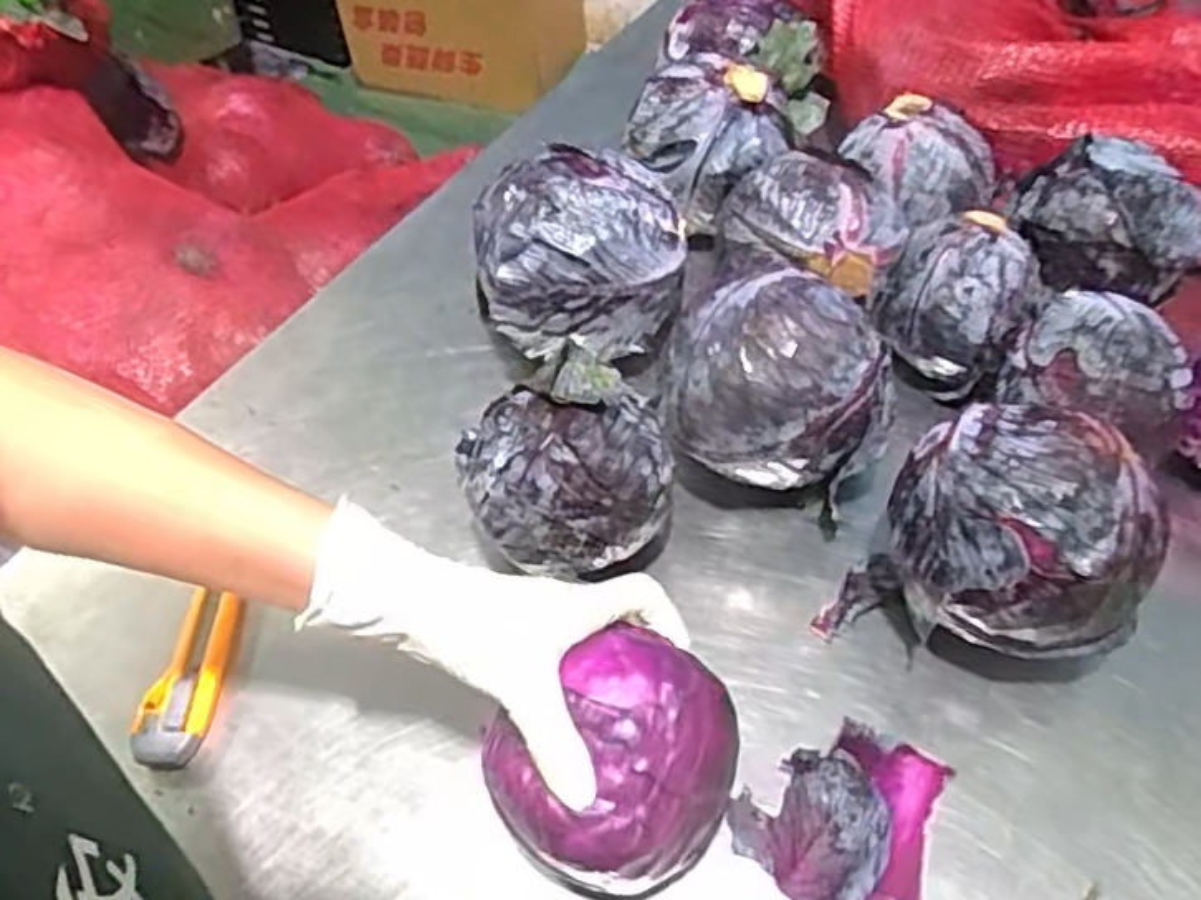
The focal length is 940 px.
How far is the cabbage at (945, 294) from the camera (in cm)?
66.6
